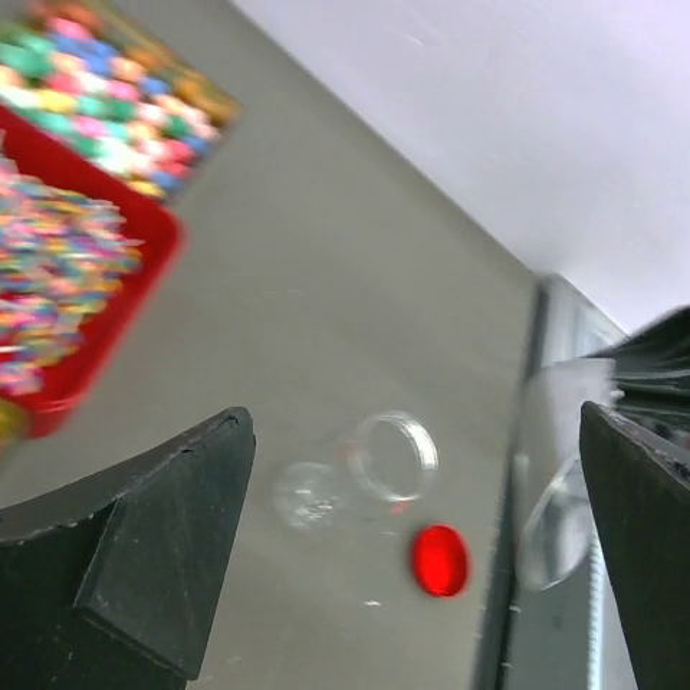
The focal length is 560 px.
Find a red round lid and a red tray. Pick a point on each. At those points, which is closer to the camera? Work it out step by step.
Red round lid: at (439, 549), depth ≈ 52.7 cm
Red tray: at (39, 154), depth ≈ 41.4 cm
Depths: 41.4 < 52.7
Answer: red tray
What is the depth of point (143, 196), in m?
0.430
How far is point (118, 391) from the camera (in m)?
0.412
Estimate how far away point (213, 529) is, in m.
0.121
